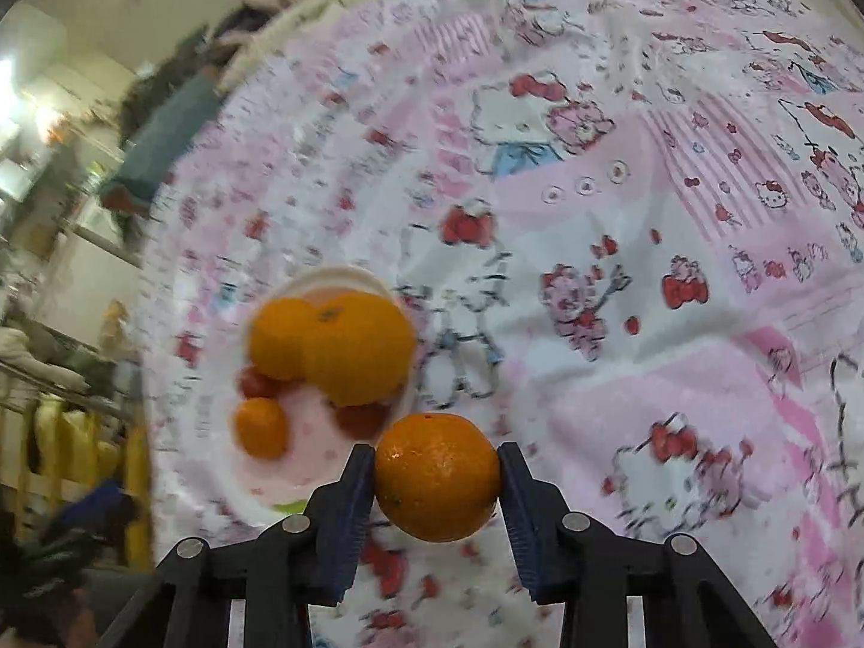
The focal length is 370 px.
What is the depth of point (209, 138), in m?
0.438
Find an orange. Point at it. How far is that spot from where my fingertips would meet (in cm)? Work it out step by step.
Where the fingertips would meet: at (439, 462), depth ≈ 12.9 cm
Orange: at (435, 465), depth ≈ 9.8 cm
Ahead = object depth - fingertip depth = 9.8 - 12.9 = -3.1 cm
Right of the fingertips ≈ -0.1 cm
Down from the fingertips ≈ -0.8 cm
Distance = sqrt(ahead^2 + right^2 + down^2) = sqrt((-3.1)^2 + (-0.1)^2 + (-0.8)^2) = 3.2 cm
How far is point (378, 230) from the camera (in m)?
0.278
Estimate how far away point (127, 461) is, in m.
1.144
